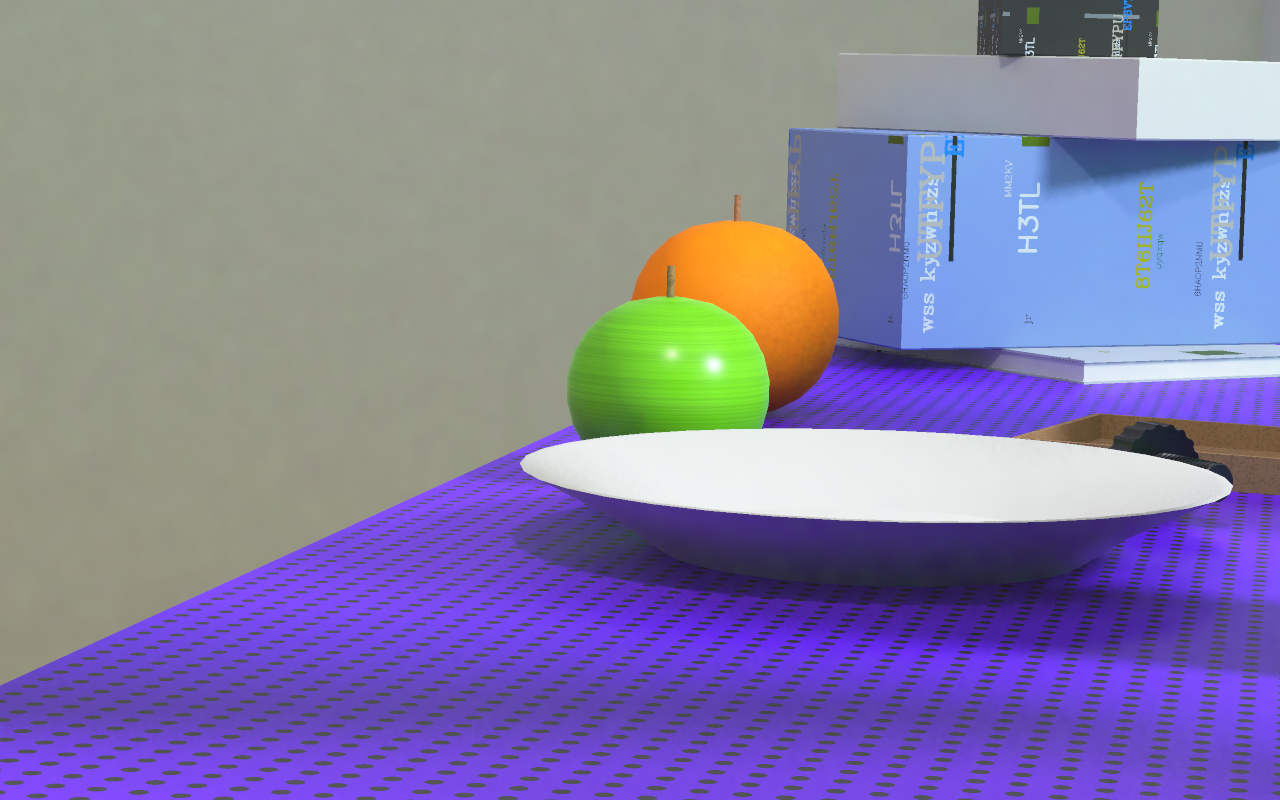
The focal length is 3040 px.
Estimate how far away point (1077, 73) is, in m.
1.355
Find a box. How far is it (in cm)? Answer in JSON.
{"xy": [1040, 238], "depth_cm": 137.3}
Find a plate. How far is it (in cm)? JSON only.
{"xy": [875, 492], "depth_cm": 90.5}
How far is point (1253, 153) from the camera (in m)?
1.413
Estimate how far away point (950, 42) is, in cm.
491.0
